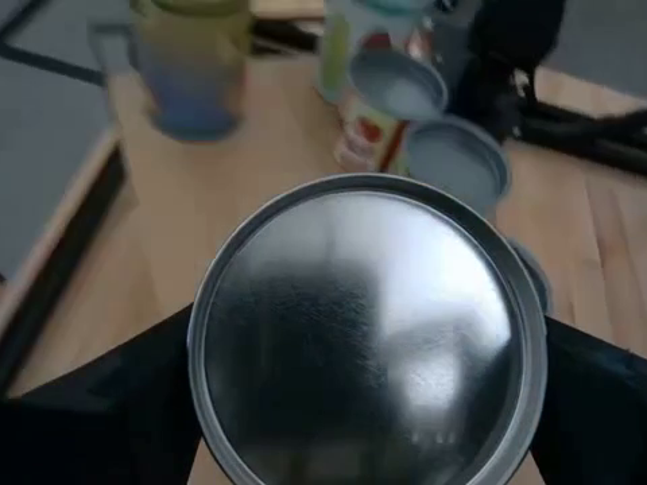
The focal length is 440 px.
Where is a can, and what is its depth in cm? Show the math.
Position in the image: (450, 156)
Opposite edges: (405, 135), (508, 184)
Apparent span = sqrt((508 - 405)**2 + (184 - 135)**2) = 114 px
Actual span ~ 6.3 cm
Depth = focal length * actual span / apparent span = 440 * 6.3 / 114 = 24.3 cm
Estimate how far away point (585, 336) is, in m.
0.084
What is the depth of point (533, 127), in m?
0.573
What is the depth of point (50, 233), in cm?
37.0
